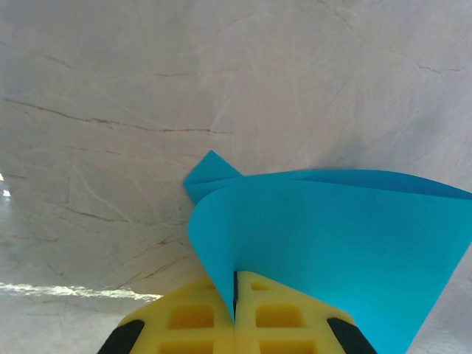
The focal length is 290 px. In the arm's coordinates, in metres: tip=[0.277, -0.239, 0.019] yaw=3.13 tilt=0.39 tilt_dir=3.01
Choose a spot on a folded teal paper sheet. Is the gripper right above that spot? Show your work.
Folded teal paper sheet: at (332, 243)
Going straight down, the gripper lands at: (231, 281)
Offset right in the picture ≈ 0.030 m
Offset up in the picture ≈ 0.014 m
Picture right, in the arm's axes = (cos(yaw), sin(yaw)) = (cos(3.13), sin(3.13)) = (-1.000, 0.012)
Picture up, in the arm's axes = (-sin(yaw), cos(yaw)) = (-0.012, -1.000)
Move = offset right · picture right + offset up · picture up = 0.030 · (-1.000, 0.012) + 0.014 · (-0.012, -1.000) = (-0.030, -0.014) m
New position = tip + move = (0.277, -0.239) + (-0.030, -0.014) = (0.247, -0.253) m
Distance to move = √((-0.030)² + (-0.014)²) = 0.033 m
Lined up (within 0.02 m)? 0.033 ≥ 0.02, so no
